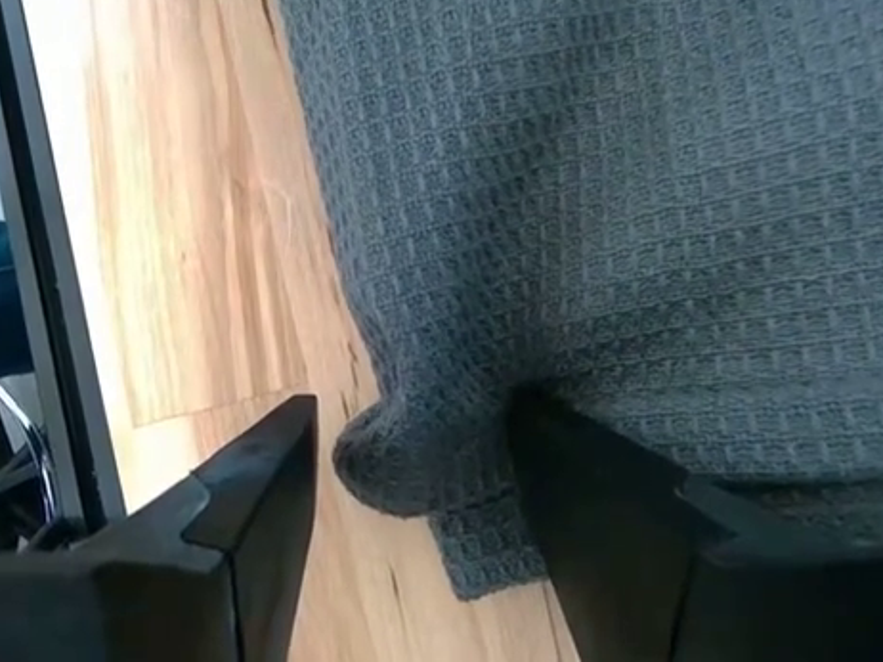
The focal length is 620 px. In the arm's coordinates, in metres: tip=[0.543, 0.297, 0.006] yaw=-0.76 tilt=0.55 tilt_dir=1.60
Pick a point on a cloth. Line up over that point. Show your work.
Cloth: at (646, 161)
Going straight down, the gripper lands at: (422, 422)
Offset right in the image ≈ 0.036 m
Offset up in the image ≈ 0.040 m
Image right, in the arm's axes = (cos(yaw), sin(yaw)) = (cos(-0.76), sin(-0.76)) = (0.725, -0.689)
Image up, in the arm's axes = (-sin(yaw), cos(yaw)) = (0.689, 0.725)
Move = offset right × image right + offset up × image up = 0.036 × (0.725, -0.689) + 0.040 × (0.689, 0.725) = (0.054, 0.004) m
New position = tip + move = (0.543, 0.297) + (0.054, 0.004) = (0.597, 0.301) m
Distance to move = √(0.054² + 0.004²) = 0.054 m
Lined up already (within 0.02 m)? 0.054 ≥ 0.02, so no
